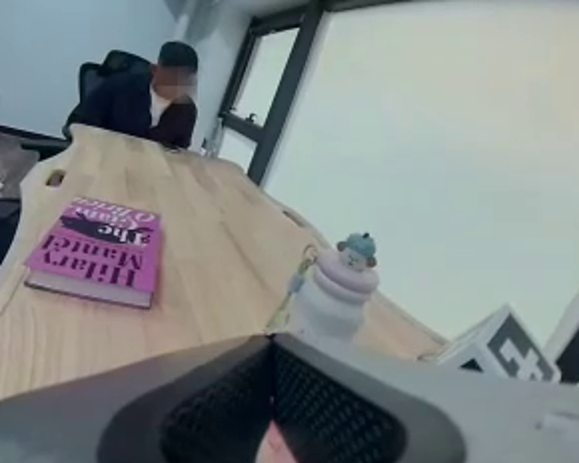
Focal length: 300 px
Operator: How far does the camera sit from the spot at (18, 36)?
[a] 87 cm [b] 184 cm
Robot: b
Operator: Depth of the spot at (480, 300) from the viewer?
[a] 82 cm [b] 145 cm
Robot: a
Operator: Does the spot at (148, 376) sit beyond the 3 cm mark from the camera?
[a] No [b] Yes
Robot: b
